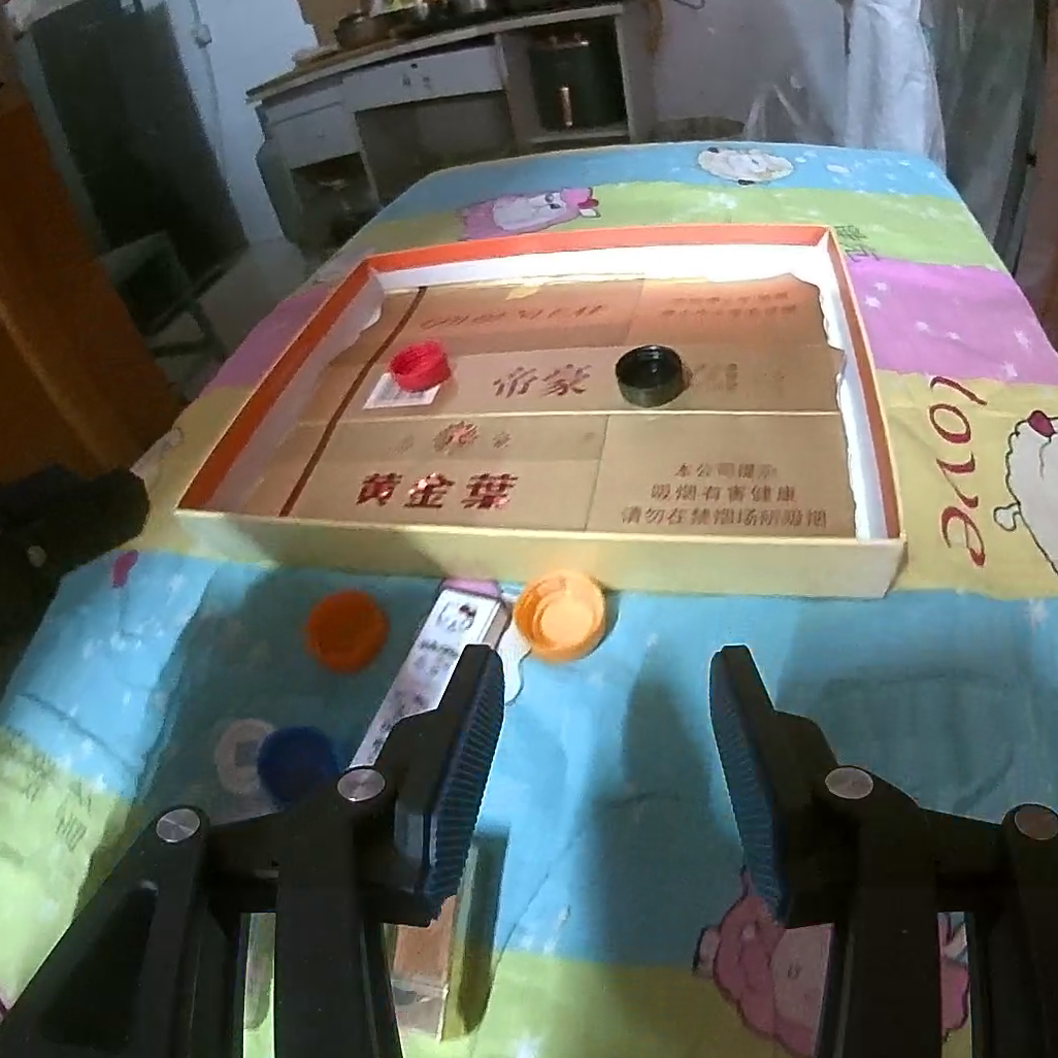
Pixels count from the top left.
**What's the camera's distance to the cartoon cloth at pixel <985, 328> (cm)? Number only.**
30.5

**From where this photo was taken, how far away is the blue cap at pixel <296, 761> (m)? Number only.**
0.177

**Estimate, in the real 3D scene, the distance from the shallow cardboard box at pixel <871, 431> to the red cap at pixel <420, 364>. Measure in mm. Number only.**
219

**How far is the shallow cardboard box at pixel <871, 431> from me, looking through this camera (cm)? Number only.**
23.0

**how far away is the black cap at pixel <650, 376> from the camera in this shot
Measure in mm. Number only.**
276

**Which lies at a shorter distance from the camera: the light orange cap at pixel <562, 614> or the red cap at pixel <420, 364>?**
light orange cap

